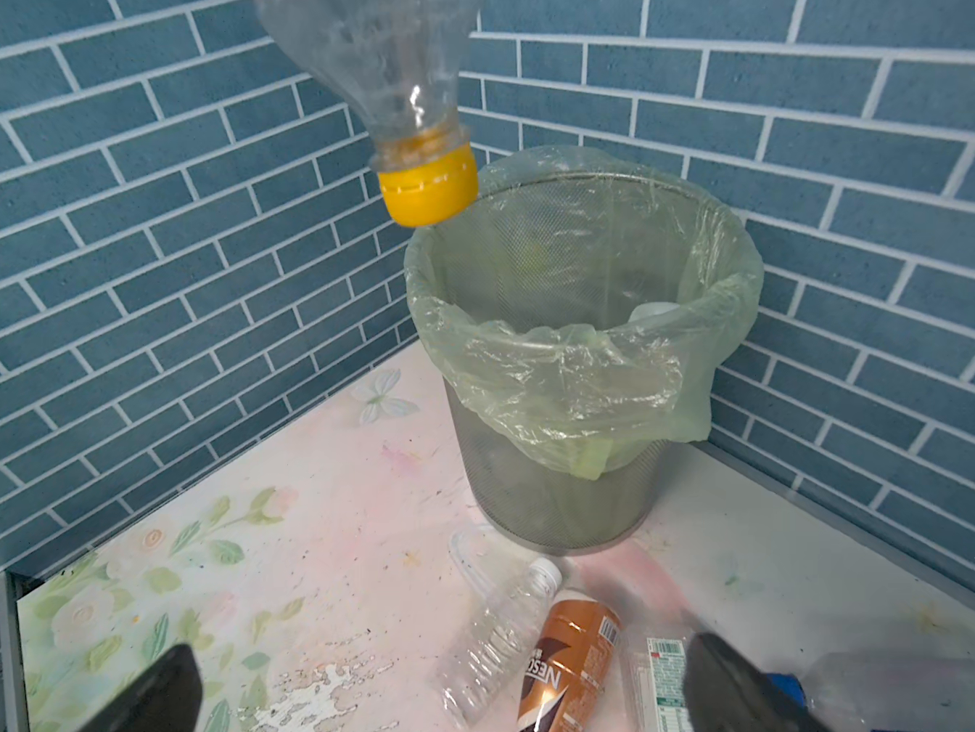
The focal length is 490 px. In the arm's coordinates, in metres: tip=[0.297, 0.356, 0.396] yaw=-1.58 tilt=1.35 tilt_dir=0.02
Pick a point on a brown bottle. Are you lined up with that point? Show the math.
Brown bottle: pixel (572, 655)
Spot straight below the gripper: below the picture
Gap right in the picture: about 0.072 m
Gap up in the picture: about 0.132 m
Picture right, in the arm's axes = (cos(yaw), sin(yaw)) = (cos(-1.58), sin(-1.58)) = (-0.009, -1.000)
Picture up, in the arm's axes = (-sin(yaw), cos(yaw)) = (1.000, -0.009)
Move = gap right * picture right + gap up * picture up = 0.072 * (-0.009, -1.000) + 0.132 * (1.000, -0.009) = (0.131, -0.073) m
Goal = tip + move = (0.297, 0.356) + (0.131, -0.073) = (0.428, 0.283) m
Distance to move = sqrt(0.131^2 + (-0.073)^2) = 0.150 m
Lined up (within 0.02 m)? 0.150 >= 0.02, so no
